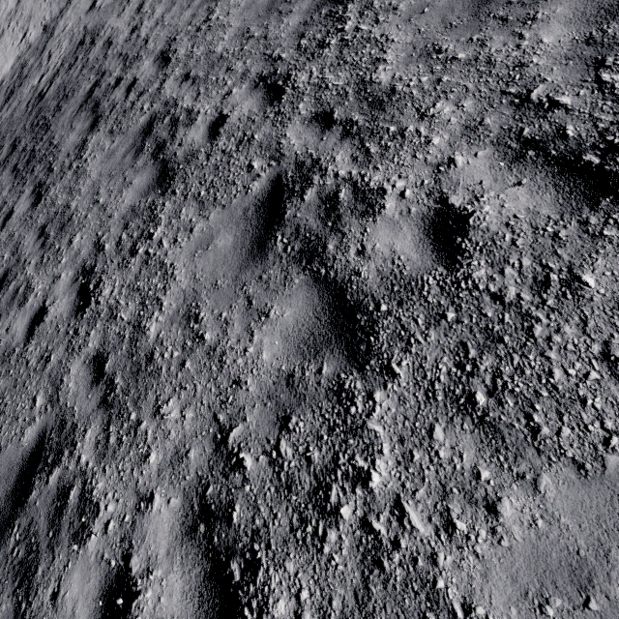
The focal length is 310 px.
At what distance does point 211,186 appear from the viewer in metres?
4.31

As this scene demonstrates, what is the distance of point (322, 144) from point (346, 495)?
364 centimetres

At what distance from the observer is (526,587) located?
165cm

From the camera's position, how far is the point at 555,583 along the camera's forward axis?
5.31 feet

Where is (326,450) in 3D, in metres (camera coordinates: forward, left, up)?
(2.33, -0.13, -1.06)

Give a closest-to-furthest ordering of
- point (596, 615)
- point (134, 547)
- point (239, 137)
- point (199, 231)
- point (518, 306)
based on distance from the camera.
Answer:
point (596, 615), point (518, 306), point (134, 547), point (199, 231), point (239, 137)

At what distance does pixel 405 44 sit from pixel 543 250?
3303 mm

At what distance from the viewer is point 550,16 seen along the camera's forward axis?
313cm

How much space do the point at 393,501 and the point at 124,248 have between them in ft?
15.4

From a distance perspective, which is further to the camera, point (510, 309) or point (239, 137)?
point (239, 137)

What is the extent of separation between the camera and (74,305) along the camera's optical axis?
14.7 feet

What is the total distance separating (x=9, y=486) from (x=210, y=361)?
114 inches

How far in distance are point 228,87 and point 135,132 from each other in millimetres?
2183

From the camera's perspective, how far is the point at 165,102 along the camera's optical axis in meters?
6.04

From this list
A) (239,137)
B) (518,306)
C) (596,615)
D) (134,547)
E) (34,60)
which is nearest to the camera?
(596,615)

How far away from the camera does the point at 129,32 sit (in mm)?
8758

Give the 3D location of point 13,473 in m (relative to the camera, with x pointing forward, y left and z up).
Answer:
(3.59, 3.44, -1.90)

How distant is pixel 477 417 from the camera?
2041 millimetres

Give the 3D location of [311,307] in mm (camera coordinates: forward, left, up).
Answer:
(2877, -22, 22)

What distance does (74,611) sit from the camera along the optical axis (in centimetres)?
261

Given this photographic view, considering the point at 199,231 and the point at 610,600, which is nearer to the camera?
the point at 610,600

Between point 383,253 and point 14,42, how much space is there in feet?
66.8

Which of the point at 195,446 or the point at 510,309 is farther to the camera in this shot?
the point at 195,446
